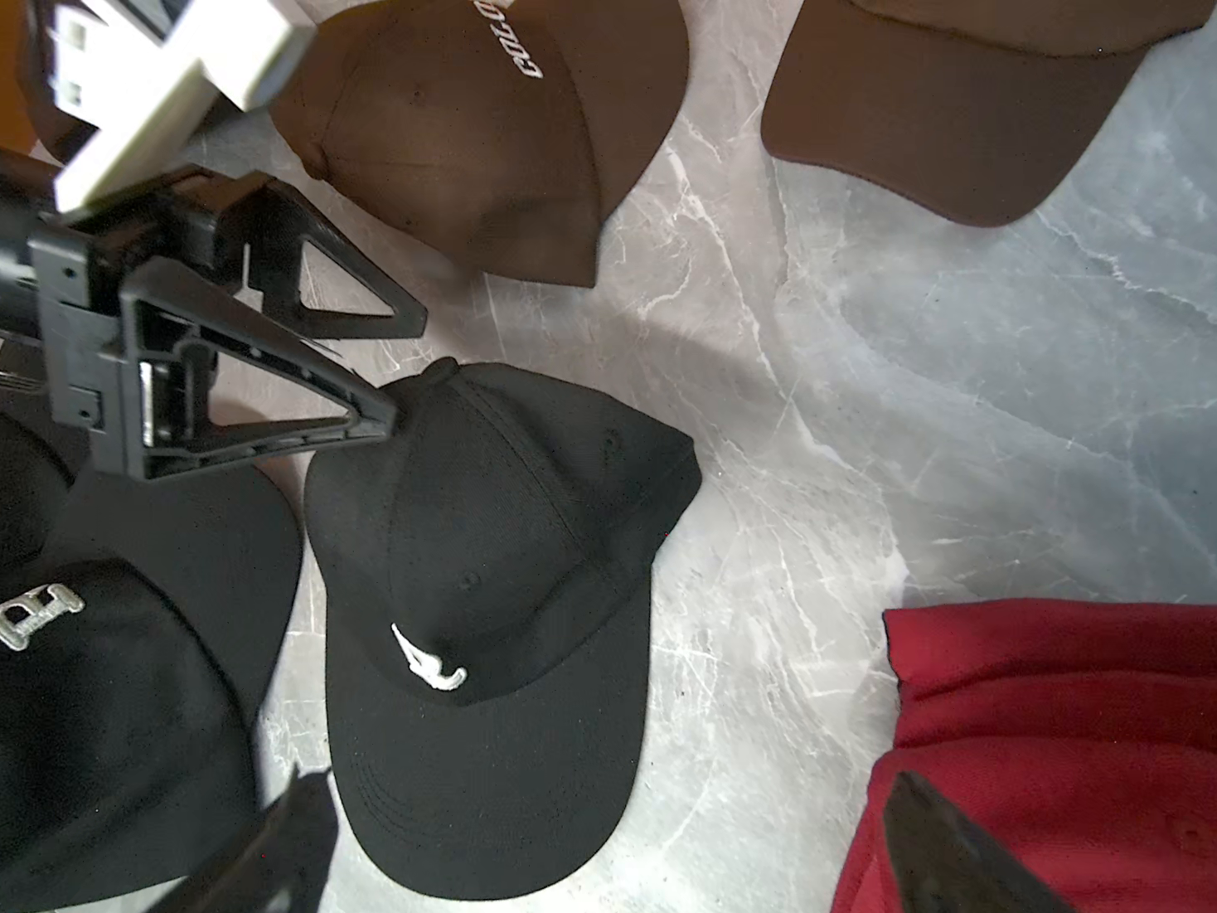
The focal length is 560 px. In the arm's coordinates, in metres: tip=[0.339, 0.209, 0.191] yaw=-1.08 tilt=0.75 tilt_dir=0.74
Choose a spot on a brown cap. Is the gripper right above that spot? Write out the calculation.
Brown cap: pixel (484, 118)
Going straight down, the gripper lands at: (693, 705)
Gap right in the picture ≈ -0.087 m
Gap up in the picture ≈ 0.256 m
Picture right, in the arm's axes = (cos(yaw), sin(yaw)) = (cos(-1.08), sin(-1.08)) = (0.471, -0.882)
Picture up, in the arm's axes = (-sin(yaw), cos(yaw)) = (0.882, 0.471)
Move = gap right * picture right + gap up * picture up = -0.087 * (0.471, -0.882) + 0.256 * (0.882, 0.471) = (0.185, 0.197) m
Goal = tip + move = (0.339, 0.209) + (0.185, 0.197) = (0.524, 0.406) m
Distance to move = sqrt(0.185^2 + 0.197^2) = 0.270 m
Lined up (within 0.02 m)? 0.270 >= 0.02, so no
